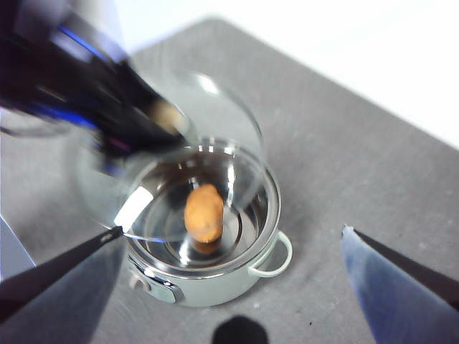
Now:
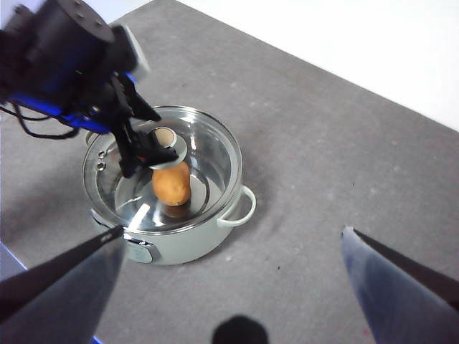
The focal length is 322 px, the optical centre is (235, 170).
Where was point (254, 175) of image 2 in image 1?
[292, 213]
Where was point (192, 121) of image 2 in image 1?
[231, 152]
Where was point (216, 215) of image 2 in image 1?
[248, 263]
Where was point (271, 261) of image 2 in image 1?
[302, 315]
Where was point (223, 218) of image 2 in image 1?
[255, 266]
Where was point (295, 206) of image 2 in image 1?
[333, 254]
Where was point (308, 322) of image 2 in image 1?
out of view
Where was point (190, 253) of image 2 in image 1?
[216, 297]
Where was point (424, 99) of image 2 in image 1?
out of view
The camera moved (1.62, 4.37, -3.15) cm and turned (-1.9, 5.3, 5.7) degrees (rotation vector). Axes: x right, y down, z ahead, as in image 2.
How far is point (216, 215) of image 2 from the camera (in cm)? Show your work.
Same point in image 1: (248, 263)
Lens distortion: small
Corrected for the turn = (248, 263) rotated by (1.9, -5.3, -5.7) degrees = (227, 251)
Parallax in y = 251 - 215 = 36 px
Pixels from centre = 251 - 170 = 81 px
Depth = (focal length × move down - pixels from centre × move ahead) / parallax = (322 × 4.37 - 81 × (-3.15)) / 36 = (1407.14 - (-255.15)) / 36 = 1662.29 / 36 = 46.2 cm
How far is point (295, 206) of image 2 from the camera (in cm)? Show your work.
Same point in image 1: (333, 254)
Lens distortion: small
Corrected for the turn = (333, 254) rotated by (1.9, -5.3, -5.7) degrees = (308, 232)
Parallax in y = 232 - 206 = 26 px
Pixels from centre = 232 - 170 = 62 px
Depth = (focal length × move down - pixels from centre × move ahead) / parallax = (322 × 4.37 - 62 × (-3.15)) / 26 = (1407.14 - (-195.3)) / 26 = 1602.44 / 26 = 61.6 cm
